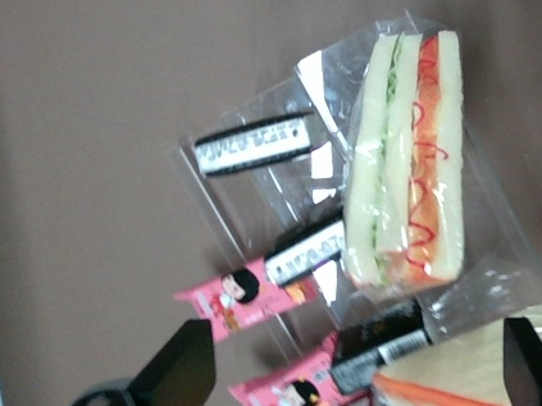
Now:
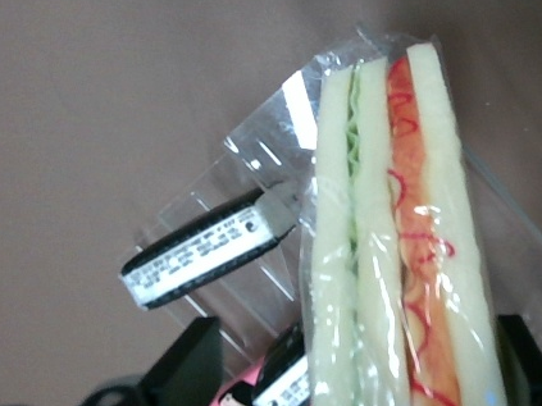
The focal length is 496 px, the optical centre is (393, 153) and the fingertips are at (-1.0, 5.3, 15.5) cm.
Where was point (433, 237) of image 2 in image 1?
[436, 146]
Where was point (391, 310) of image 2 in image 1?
[404, 180]
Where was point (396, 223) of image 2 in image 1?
[413, 135]
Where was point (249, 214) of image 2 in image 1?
[297, 123]
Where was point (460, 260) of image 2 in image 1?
[450, 163]
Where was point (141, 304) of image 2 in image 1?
[203, 172]
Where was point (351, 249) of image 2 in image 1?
[382, 143]
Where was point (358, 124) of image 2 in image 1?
[396, 72]
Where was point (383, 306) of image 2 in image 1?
[400, 176]
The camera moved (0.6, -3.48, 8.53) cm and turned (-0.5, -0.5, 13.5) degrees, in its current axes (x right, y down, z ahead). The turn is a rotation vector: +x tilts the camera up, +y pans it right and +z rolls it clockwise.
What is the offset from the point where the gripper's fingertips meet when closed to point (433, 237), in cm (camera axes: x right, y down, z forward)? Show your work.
Same point in image 1: (436, 146)
Lens distortion: small
With the camera's turn undone = (436, 146) rotated by (0.5, 0.5, -13.5) degrees = (437, 131)
Parallax in y = 131 − 237 = -106 px
Pixels from centre = 131 − 153 = -22 px
Depth = (focal length × move down − pixels from centre × move ahead) ÷ parallax = (496 × (-3.48) − (-22) × 8.53) ÷ (-106) = (-1726.08 − (-187.66)) ÷ (-106) = -1538.42 ÷ (-106) = 14.5 cm
Right of the camera = (x − centre x) × depth ÷ focal length = (433 − 393) × 14.5 ÷ 496 = 1.2 cm
Down from the camera = (y − centre y) × depth ÷ focal length = (237 − 153) × 14.5 ÷ 496 = 2.5 cm
Offset = (right, down, depth) − fingertips = (1.2, 2.5, 14.5) − (-1.0, 5.3, 15.5) = (2.2, -2.8, -1.0) cm
Between the fingers? no
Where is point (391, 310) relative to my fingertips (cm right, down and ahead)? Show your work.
Same point in image 1: (404, 180)
Lens distortion: small
With the camera's turn undone = (404, 180) rotated by (0.5, 0.5, -13.5) degrees = (414, 172)
Parallax in y = 172 − 310 = -138 px
Pixels from centre = 172 − 153 = 19 px
Depth = (focal length × move down − pixels from centre × move ahead) ÷ parallax = (496 × (-3.48) − 19 × 8.53) ÷ (-138) = (-1726.08 − 162.07) ÷ (-138) = -1888.15 ÷ (-138) = 13.7 cm
Right of the camera = (x − centre x) × depth ÷ focal length = (391 − 393) × 13.7 ÷ 496 = -0.1 cm
Down from the camera = (y − centre y) × depth ÷ focal length = (310 − 153) × 13.7 ÷ 496 = 4.3 cm
Offset = (right, down, depth) − fingertips = (-0.1, 4.3, 13.7) − (-1.0, 5.3, 15.5) = (0.9, -1.0, -1.8) cm
Between the fingers? maybe
